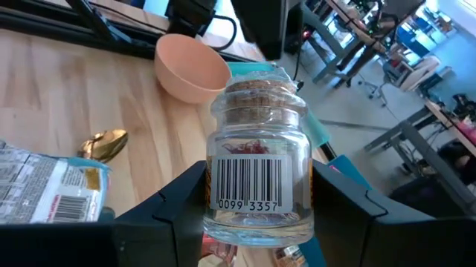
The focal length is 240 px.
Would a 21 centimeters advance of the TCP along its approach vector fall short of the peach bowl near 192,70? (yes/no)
Yes
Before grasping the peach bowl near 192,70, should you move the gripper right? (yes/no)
No
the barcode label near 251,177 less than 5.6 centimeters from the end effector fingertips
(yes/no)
Yes
